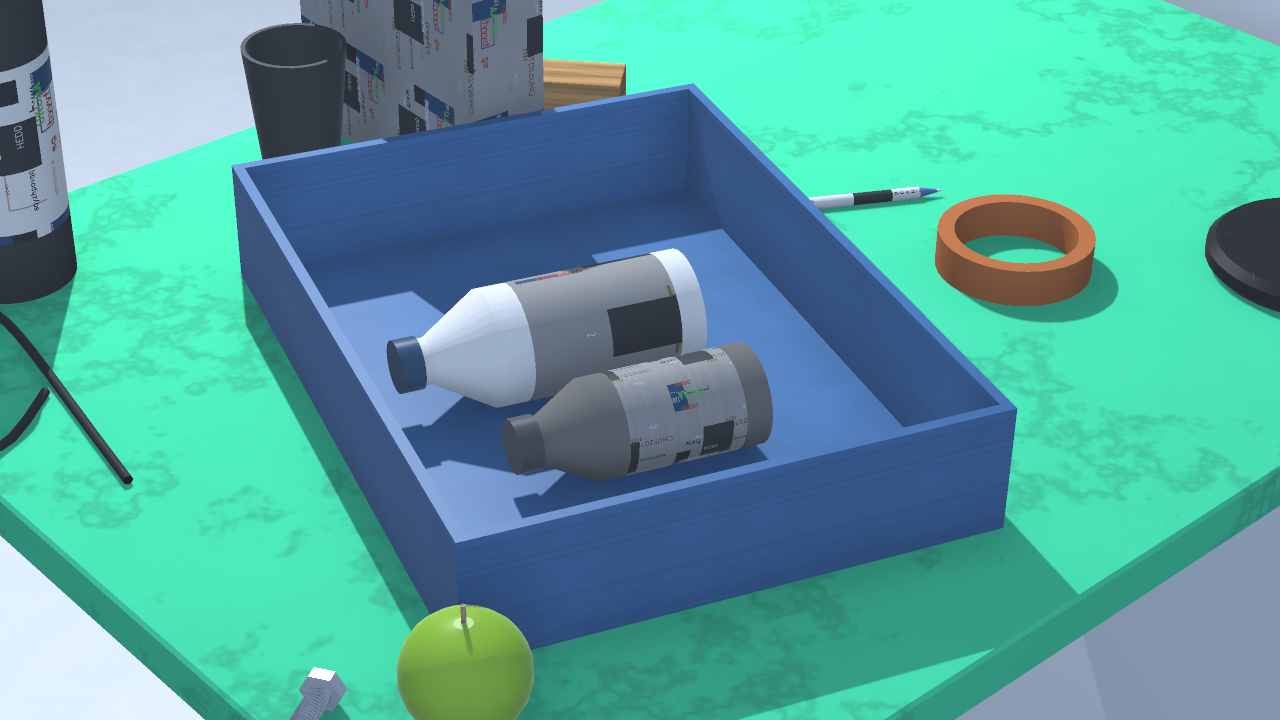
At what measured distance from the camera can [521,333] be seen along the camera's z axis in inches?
50.79

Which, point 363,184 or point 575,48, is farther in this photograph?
point 575,48

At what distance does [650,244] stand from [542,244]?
0.220 feet

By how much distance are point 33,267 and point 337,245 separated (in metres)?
0.181

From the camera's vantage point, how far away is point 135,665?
2.449 metres

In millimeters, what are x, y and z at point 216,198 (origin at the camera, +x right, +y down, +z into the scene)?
(-272, -104, 1533)

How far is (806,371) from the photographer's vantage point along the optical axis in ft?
4.474

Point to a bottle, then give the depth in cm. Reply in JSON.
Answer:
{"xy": [556, 330], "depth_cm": 129.6}

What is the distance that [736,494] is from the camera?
1.158m

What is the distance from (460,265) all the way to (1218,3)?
0.660 metres

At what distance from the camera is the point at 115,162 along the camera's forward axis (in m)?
3.370

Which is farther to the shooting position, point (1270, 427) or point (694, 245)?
point (694, 245)

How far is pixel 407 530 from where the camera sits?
3.893 ft

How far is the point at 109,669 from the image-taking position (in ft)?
8.017

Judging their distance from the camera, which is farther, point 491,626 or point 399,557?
point 399,557

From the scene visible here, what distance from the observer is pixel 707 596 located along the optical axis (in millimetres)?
1185

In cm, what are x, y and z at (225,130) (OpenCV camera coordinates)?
(-60.1, -33.3, 345.8)

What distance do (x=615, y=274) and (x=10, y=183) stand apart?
36.0 centimetres
